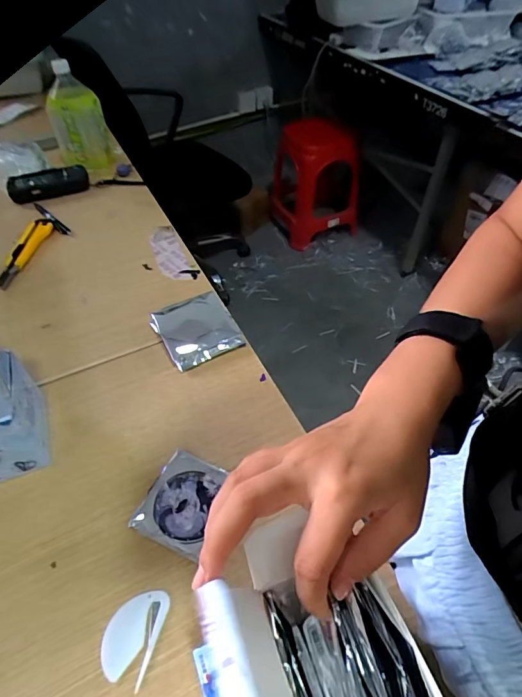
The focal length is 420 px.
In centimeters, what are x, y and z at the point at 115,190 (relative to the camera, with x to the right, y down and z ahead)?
(-30.9, -33.3, 89.9)

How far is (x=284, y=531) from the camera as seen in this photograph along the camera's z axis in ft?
0.72

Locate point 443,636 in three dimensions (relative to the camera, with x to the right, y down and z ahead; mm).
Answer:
(124, 195, 288)

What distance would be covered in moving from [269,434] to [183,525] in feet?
0.45

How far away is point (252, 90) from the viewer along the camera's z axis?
209.3 cm

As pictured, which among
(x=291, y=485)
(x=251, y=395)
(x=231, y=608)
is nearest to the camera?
(x=231, y=608)

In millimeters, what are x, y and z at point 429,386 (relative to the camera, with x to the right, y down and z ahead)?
(98, 22, 246)

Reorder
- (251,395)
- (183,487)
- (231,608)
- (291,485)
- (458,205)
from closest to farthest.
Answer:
(231,608)
(291,485)
(183,487)
(251,395)
(458,205)

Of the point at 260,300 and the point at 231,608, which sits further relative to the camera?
the point at 260,300

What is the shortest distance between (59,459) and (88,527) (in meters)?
0.09

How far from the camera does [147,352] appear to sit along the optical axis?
595mm

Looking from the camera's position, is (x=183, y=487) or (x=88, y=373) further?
(x=88, y=373)

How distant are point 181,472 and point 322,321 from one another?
126.3 centimetres

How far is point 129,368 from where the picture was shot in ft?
1.89

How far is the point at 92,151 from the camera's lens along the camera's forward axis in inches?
36.48

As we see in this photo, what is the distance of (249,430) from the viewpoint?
50.5 cm

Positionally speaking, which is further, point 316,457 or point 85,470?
point 85,470

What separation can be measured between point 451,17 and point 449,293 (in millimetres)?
1710

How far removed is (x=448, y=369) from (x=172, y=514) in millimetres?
312

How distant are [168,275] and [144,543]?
0.42 m

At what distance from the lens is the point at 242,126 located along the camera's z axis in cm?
230.3

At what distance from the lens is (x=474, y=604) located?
0.27 m

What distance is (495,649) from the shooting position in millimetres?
253
